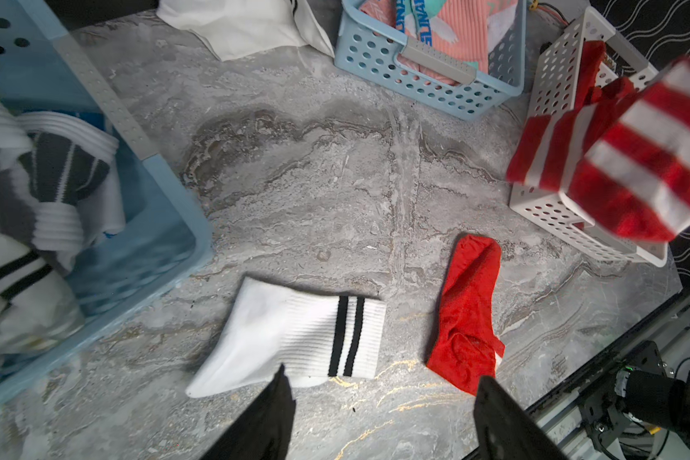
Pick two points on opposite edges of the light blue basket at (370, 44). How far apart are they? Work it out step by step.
Actual size ≈ 21.3 cm
Edges: (334, 59), (524, 59)
Size in pixels = 524 − 334 = 190 px
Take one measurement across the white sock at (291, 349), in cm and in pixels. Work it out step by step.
Actual size ≈ 14.2 cm
Edges: (220, 337), (376, 364)
Size in pixels = √((376 − 220)² + (364 − 337)²) = 158 px
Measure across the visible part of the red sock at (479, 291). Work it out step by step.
Actual size ≈ 17.1 cm
Edges: (459, 388), (491, 238)
Size in pixels = √((491 − 459)² + (388 − 238)²) = 153 px
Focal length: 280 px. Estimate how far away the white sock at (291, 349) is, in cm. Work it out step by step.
Distance = focal length × actual size / size in pixels = 280 × 14.2 / 158 = 25.2 cm
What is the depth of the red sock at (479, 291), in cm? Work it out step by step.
Distance = focal length × actual size / size in pixels = 280 × 17.1 / 153 = 31.3 cm
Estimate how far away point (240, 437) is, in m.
0.07
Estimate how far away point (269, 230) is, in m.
0.27
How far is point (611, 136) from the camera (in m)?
0.22
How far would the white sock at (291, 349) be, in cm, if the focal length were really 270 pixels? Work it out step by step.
Distance = focal length × actual size / size in pixels = 270 × 14.2 / 158 = 24.3 cm
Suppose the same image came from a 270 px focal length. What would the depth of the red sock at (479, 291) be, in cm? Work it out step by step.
Distance = focal length × actual size / size in pixels = 270 × 17.1 / 153 = 30.2 cm
